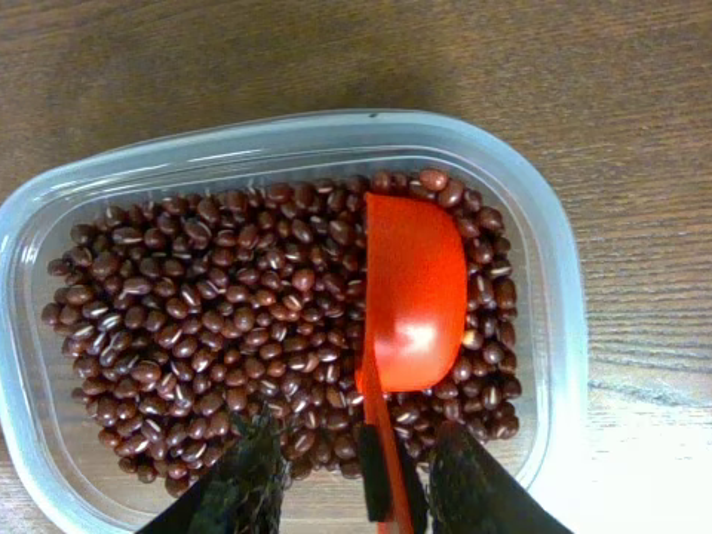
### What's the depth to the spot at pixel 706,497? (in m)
approx. 0.182 meters

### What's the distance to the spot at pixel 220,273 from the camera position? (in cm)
approx. 15.1 centimeters

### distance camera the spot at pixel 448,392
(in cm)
approx. 14.4 centimeters

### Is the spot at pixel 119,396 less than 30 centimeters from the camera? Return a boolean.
true

